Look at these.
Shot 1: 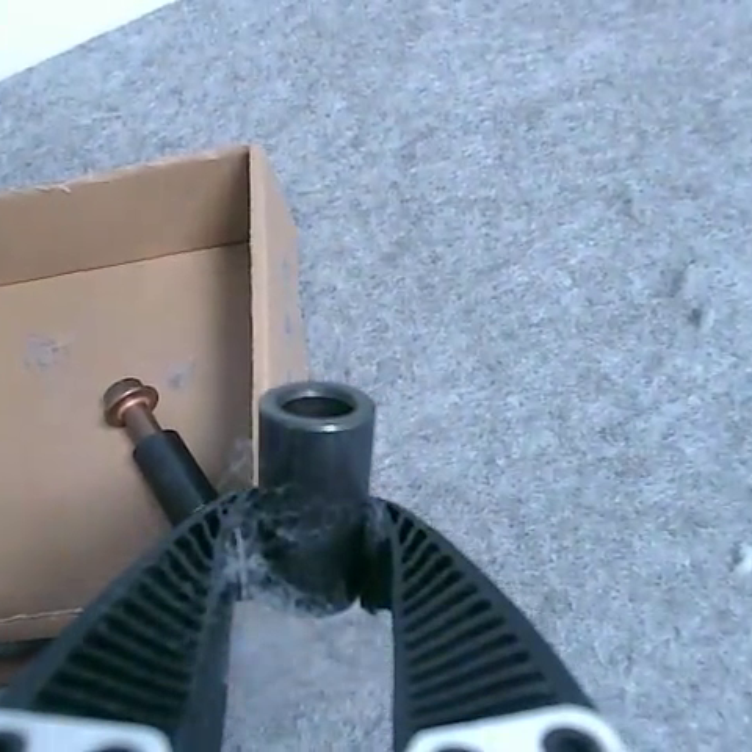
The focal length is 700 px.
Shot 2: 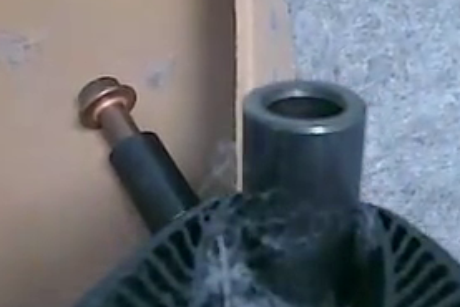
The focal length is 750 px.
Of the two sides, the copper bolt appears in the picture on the left.
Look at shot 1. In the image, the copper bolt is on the left.
